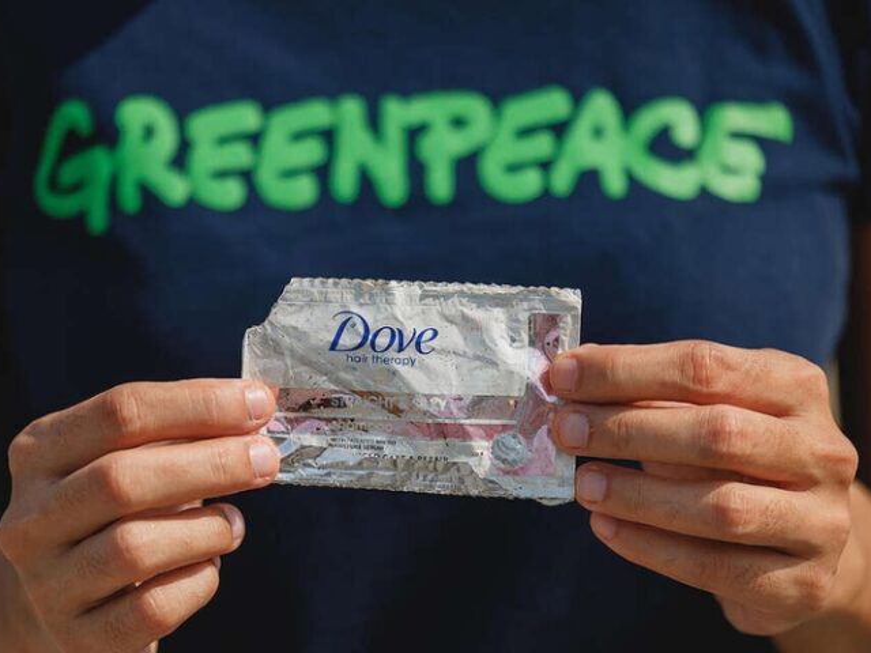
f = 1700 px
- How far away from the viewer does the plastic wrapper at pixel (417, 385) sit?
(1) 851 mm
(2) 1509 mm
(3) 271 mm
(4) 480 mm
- 4
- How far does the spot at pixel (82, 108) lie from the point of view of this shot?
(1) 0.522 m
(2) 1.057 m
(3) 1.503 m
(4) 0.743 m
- 1
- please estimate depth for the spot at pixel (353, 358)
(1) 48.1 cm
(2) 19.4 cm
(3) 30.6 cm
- 1
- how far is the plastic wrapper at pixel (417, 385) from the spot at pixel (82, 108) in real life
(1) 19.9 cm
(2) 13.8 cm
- 2
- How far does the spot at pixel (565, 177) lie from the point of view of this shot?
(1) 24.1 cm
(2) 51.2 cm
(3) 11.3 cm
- 2
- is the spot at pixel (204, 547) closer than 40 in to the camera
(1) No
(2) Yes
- 2
